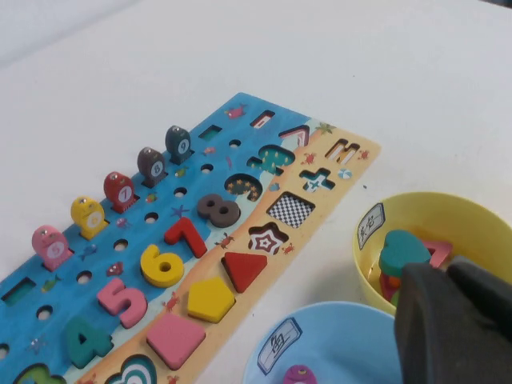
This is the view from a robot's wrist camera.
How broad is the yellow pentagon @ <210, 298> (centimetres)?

~3.4 centimetres.

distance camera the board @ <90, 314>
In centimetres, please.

~37.7 centimetres.

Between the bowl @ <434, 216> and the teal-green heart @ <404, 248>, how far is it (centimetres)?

~4.6 centimetres.

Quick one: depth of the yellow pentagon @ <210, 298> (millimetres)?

~361 millimetres.

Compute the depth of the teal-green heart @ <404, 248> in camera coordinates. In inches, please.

~14.0 inches.

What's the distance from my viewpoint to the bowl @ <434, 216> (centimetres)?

~38.1 centimetres.

